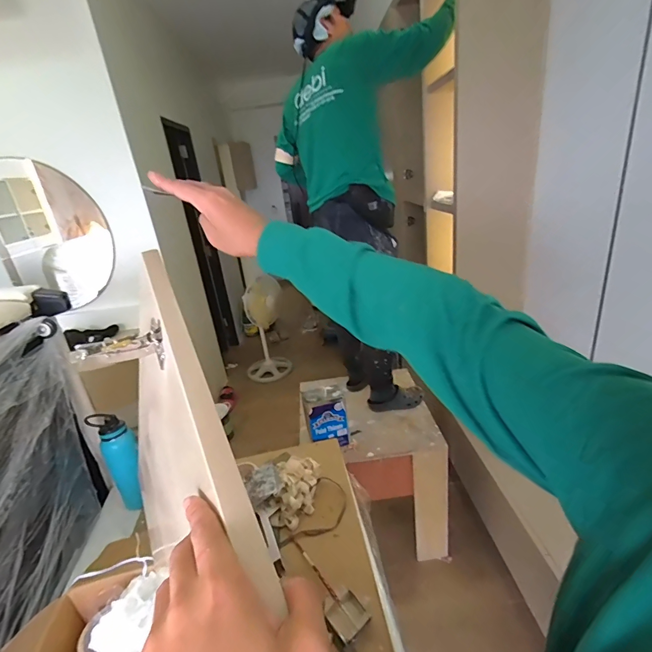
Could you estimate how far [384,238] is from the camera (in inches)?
53.53

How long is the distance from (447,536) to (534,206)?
1.421m

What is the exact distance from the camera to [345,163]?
127.8 cm

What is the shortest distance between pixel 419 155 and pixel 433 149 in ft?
1.029

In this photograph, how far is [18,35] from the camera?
1818mm

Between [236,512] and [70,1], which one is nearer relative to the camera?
[236,512]

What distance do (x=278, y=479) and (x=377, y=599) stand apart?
353 millimetres

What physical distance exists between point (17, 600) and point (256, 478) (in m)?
0.531

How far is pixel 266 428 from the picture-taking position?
2.680 meters

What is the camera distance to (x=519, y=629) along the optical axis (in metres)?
1.393

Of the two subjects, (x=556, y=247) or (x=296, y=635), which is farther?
(x=556, y=247)

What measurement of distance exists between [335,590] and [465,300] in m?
0.742

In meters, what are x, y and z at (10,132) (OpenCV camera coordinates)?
(-1.756, -1.077, 2.069)

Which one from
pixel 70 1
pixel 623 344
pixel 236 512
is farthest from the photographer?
pixel 70 1

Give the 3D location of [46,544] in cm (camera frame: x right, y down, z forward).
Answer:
(-62.7, 49.0, 83.4)

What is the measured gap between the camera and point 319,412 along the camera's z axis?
54.31 inches

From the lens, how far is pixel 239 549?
0.226 meters

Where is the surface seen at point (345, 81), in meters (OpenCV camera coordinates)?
(0.064, -0.812, 1.233)

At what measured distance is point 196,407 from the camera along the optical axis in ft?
0.966

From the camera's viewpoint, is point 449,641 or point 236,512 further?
point 449,641

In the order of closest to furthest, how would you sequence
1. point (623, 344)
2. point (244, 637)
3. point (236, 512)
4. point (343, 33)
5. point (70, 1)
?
point (244, 637) < point (236, 512) < point (623, 344) < point (343, 33) < point (70, 1)

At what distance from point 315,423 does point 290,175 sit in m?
1.002

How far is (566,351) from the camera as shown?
0.318 metres
